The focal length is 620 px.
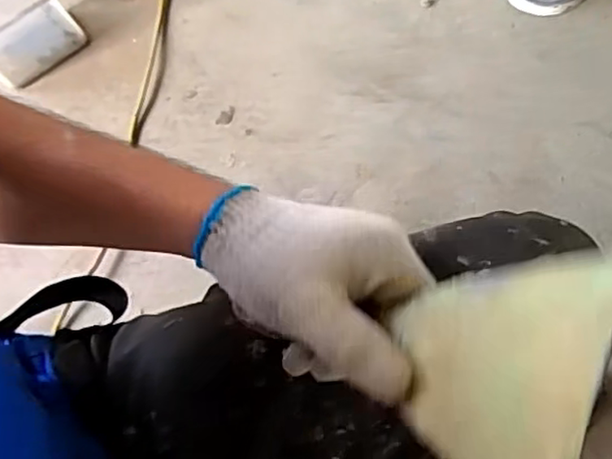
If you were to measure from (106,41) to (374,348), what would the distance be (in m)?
1.004

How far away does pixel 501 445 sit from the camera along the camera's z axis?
0.740ft

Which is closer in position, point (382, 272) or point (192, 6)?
point (382, 272)

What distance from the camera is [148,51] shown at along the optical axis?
1.129 metres

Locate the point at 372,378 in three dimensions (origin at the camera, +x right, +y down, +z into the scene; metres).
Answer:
(0.030, 0.065, 0.269)

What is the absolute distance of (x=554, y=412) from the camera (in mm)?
218

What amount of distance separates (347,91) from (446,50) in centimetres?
17.1

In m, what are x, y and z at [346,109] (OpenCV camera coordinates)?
(0.069, -0.187, 0.988)

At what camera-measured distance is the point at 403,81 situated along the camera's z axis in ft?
3.190

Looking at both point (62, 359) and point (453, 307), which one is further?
point (62, 359)

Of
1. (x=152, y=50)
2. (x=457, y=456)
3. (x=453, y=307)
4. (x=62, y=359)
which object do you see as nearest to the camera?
(x=457, y=456)

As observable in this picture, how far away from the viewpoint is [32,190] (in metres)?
0.365

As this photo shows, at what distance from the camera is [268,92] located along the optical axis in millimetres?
1017

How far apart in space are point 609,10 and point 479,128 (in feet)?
0.968

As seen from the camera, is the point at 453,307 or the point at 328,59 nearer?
the point at 453,307

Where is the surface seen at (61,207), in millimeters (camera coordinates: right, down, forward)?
(-125, -11, 365)

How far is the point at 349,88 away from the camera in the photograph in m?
0.990

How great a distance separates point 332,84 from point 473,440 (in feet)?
2.697

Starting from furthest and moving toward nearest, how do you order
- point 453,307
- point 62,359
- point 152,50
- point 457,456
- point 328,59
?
1. point 152,50
2. point 328,59
3. point 62,359
4. point 453,307
5. point 457,456

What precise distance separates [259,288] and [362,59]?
0.772 metres

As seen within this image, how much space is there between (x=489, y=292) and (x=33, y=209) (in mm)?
249

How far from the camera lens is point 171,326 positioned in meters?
0.442

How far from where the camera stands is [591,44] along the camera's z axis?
35.55 inches
